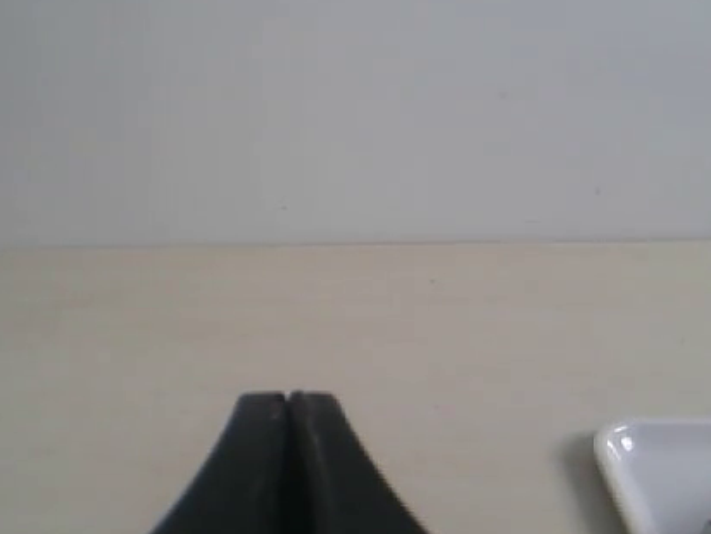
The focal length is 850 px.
nearer the camera? the surface at 584,94 or the tray located at 644,498
Tell me briefly.
The tray located at 644,498 is in front.
Let me check the distance from the tray located at 644,498 to the surface at 292,346. Give it in millimetres. Tell me briefly.
Roughly 235 millimetres.
Does the surface at 130,151 or the surface at 377,429 sit farther from the camera? Tell me briefly.
Looks like the surface at 130,151.
The surface at 292,346 is less than 300 millimetres from camera, true?
nope
what is distance of the surface at 437,203 to the camera
Give it in millimetres. Tell me briefly.
Looks like 723 millimetres.
Quick check: how far is the surface at 130,151 from the surface at 492,517 in millimetres? Tell me briefly.
About 417 millimetres.
